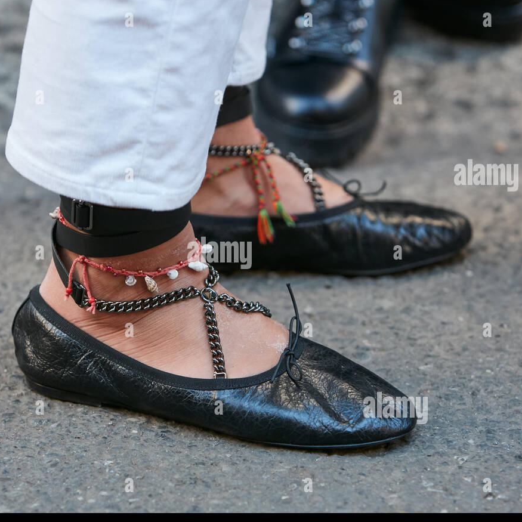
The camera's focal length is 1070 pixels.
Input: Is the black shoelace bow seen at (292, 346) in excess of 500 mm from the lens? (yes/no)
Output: yes
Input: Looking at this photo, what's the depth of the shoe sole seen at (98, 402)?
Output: about 655 mm
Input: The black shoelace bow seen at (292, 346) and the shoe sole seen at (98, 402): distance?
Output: about 123 mm
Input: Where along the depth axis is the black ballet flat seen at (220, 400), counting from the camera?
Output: about 619 mm
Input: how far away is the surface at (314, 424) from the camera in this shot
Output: about 609 mm
